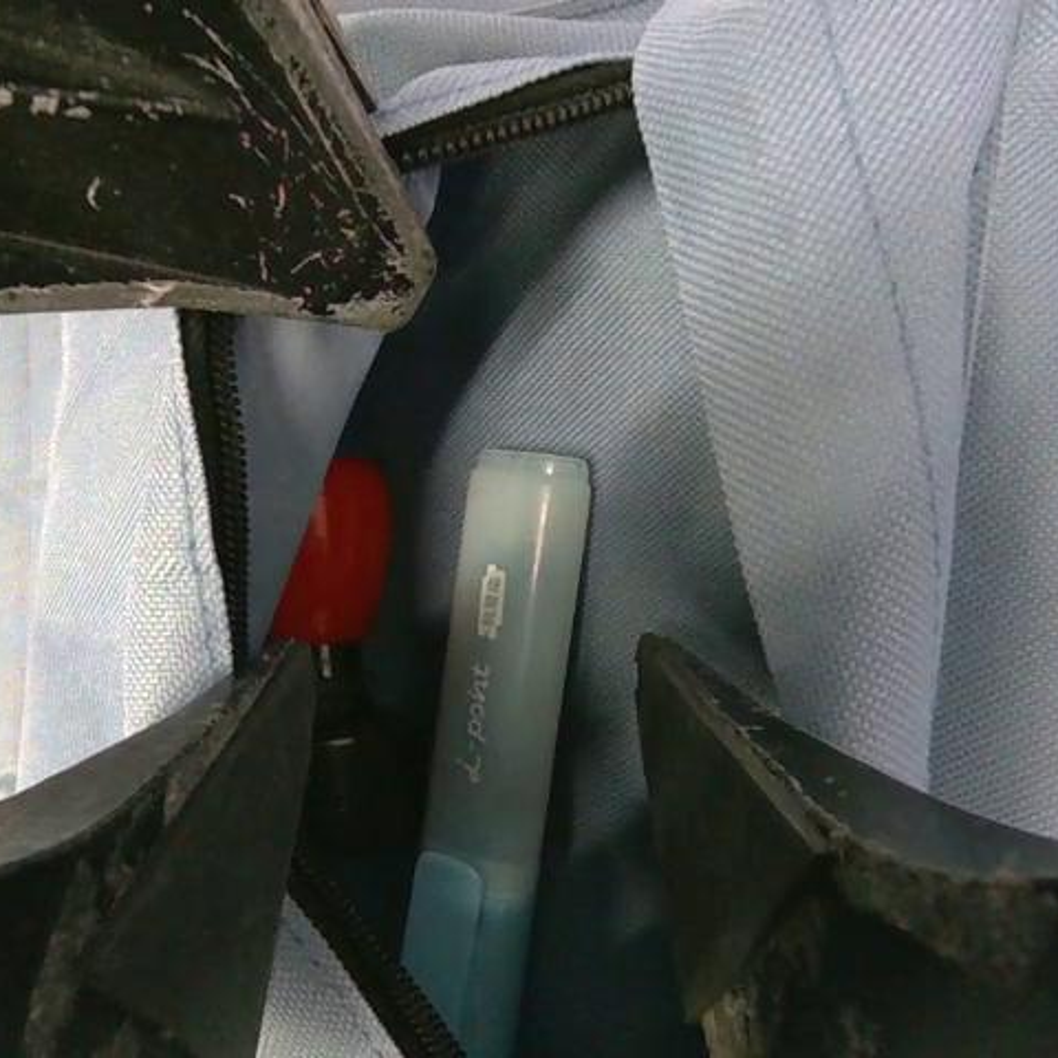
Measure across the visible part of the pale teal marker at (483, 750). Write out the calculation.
Real size: about 2.1 cm
Edges: (435, 744), (553, 761)
Size in pixels = sqrt((553 - 435)^2 + (761 - 744)^2) = 119 px
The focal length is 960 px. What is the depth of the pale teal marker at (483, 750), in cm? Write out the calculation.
Distance = focal length * real size / size in pixels = 960 * 2.1 / 119 = 16.9 cm
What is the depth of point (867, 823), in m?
0.08
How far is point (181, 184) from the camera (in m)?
0.10
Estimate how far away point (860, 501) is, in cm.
10.8
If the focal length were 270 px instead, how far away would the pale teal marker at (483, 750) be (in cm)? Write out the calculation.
Distance = focal length * real size / size in pixels = 270 * 2.1 / 119 = 4.8 cm
